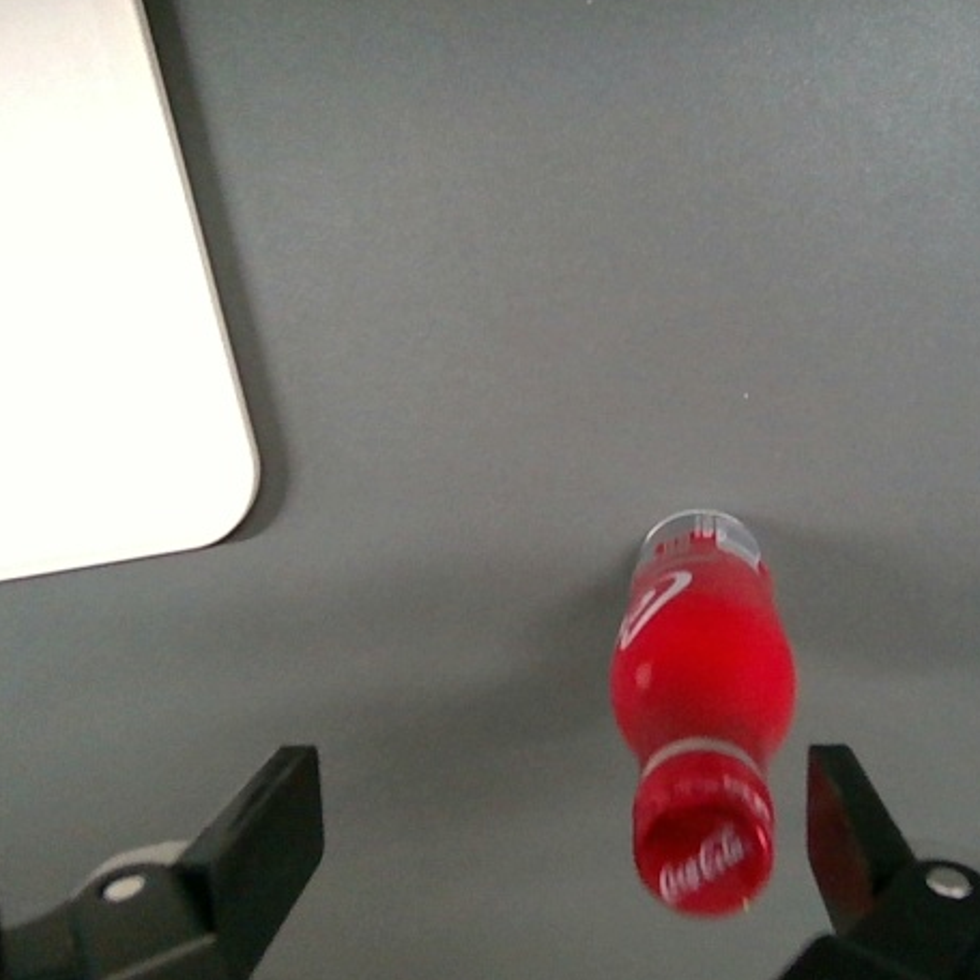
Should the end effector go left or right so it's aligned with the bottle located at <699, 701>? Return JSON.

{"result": "right"}

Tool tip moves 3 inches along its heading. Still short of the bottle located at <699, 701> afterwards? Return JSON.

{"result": false}

